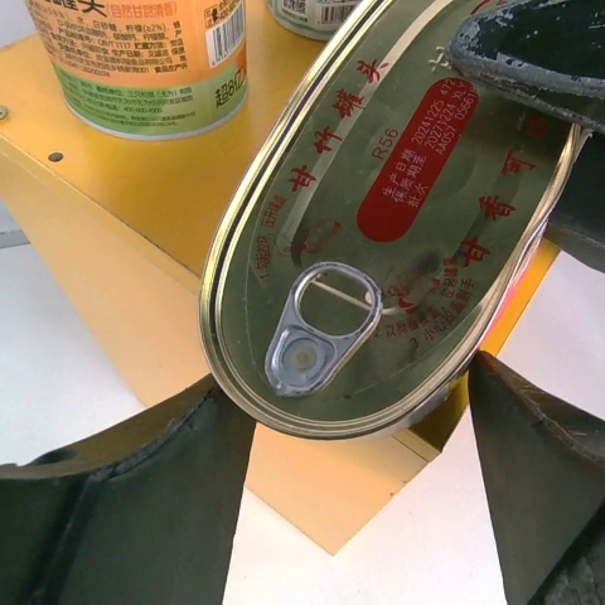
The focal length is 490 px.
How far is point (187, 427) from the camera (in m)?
0.091
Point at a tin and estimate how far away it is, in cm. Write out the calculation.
Position in the image: (383, 223)
Endpoints: (262, 148), (508, 289)
Span in the image = sqrt((508 - 262)**2 + (289 - 148)**2) = 284 px
True span ~ 6.8 cm
Depth = focal length * true span / span in the image = 490 * 6.8 / 284 = 11.7 cm
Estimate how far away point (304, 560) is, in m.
0.429
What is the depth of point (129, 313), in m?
0.252
